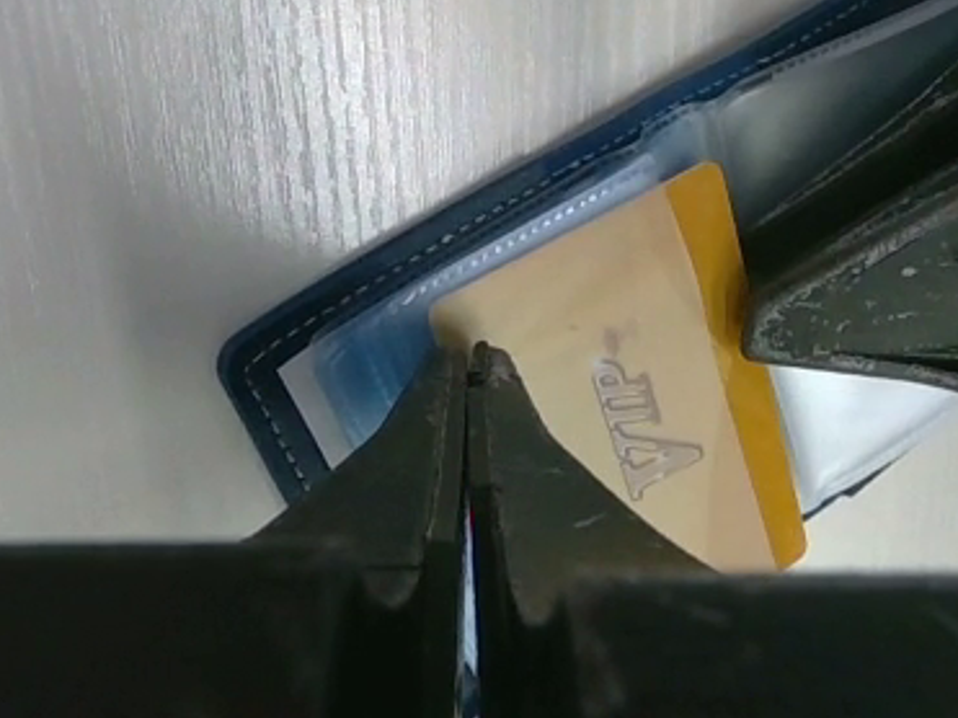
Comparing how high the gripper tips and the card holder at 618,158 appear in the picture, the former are lower.
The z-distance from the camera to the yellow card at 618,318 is 6.3 in.
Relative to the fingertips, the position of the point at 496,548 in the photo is lower.
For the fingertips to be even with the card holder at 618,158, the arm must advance 1.3 in.
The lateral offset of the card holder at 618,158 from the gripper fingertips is 0.9 in right.
